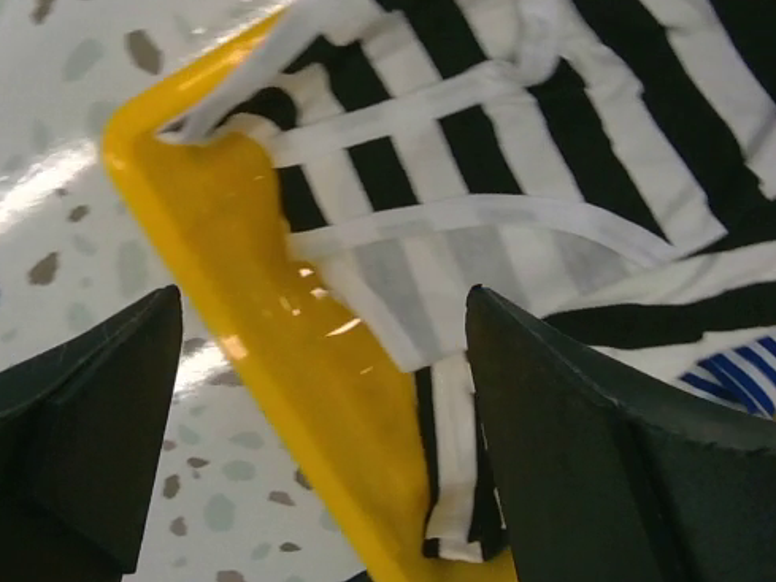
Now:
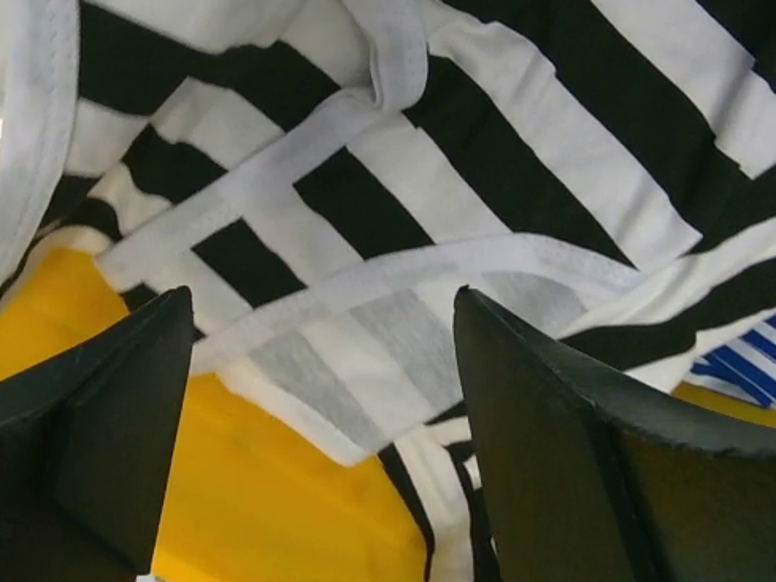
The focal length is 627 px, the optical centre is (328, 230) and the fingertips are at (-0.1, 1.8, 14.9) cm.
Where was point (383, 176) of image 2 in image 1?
[500, 133]
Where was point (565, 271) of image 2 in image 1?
[617, 240]
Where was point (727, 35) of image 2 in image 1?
[764, 93]
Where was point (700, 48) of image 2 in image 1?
[744, 98]
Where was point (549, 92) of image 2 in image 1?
[633, 106]
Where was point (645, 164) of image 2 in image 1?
[693, 170]
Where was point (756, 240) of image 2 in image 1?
[764, 257]
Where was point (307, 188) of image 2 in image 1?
[444, 127]
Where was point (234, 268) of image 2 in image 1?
[370, 173]
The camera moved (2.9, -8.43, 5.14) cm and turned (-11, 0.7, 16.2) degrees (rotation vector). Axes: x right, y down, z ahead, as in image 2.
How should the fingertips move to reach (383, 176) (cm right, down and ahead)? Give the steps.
Match in image 1: (500, 133)
Lens distortion: small
Corrected for the turn = (500, 133) rotated by (11, -0.7, -16.2) degrees = (448, -40)
Disparity in y = -40 − 176 = -216 px
Pixels from centre = -40 − 230 = -270 px
Depth = (focal length × move down − pixels from centre × move ahead) / disparity = (627 × (-8.43) − (-270) × 5.14) / (-216) = (-5285.61 − (-1387.8)) / (-216) = -3897.81 / (-216) = 18.0 cm
Right of the camera = (x − centre x) × depth / focal length = (383 − 328) × 18.0 / 627 = 1.6 cm
Down from the camera = (y − centre y) × depth / focal length = (176 − 230) × 18.0 / 627 = -1.6 cm
From the fingertips = (right, down, depth) − fingertips = (1.6, -1.6, 18.0) − (-0.1, 1.8, 14.9) = (1.7, -3.4, 3.1) cm
Between the fingers? no
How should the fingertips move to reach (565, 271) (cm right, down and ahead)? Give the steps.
Match in image 1: (617, 240)
Lens distortion: small
Corrected for the turn = (617, 240) rotated by (11, -0.7, -16.2) degrees = (590, 38)
Disparity in y = 38 − 271 = -233 px
Pixels from centre = 38 − 230 = -192 px
Depth = (focal length × move down − pixels from centre × move ahead) / disparity = (627 × (-8.43) − (-192) × 5.14) / (-233) = (-5285.61 − (-986.88)) / (-233) = -4298.73 / (-233) = 18.4 cm
Right of the camera = (x − centre x) × depth / focal length = (565 − 328) × 18.4 / 627 = 7.0 cm
Down from the camera = (y − centre y) × depth / focal length = (271 − 230) × 18.4 / 627 = 1.2 cm
From the fingertips = (right, down, depth) − fingertips = (7.0, 1.2, 18.4) − (-0.1, 1.8, 14.9) = (7.1, -0.6, 3.5) cm
Between the fingers? no
